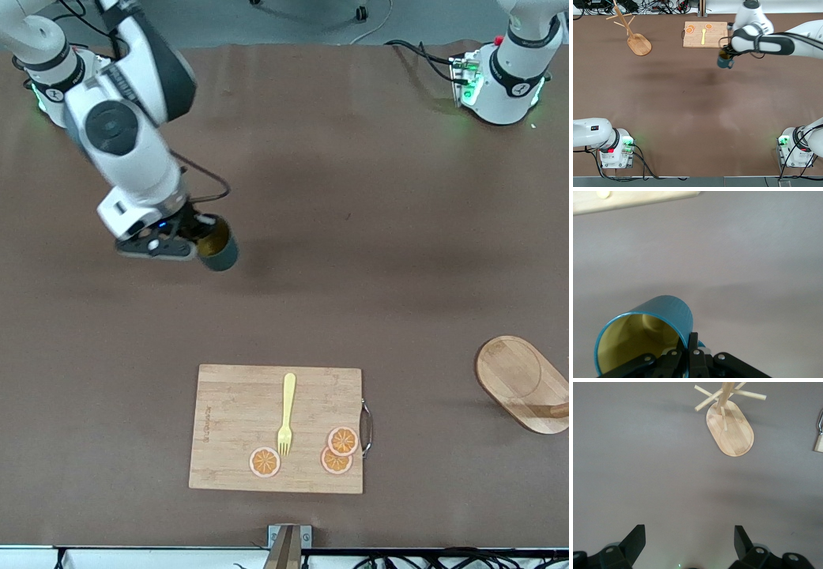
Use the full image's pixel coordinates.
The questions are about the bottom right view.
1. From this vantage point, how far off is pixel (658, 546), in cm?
68.7 centimeters
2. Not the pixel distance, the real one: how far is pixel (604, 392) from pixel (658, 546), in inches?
26.6 inches
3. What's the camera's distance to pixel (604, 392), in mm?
574 millimeters
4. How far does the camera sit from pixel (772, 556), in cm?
10.5 centimeters
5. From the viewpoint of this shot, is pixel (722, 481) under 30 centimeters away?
No
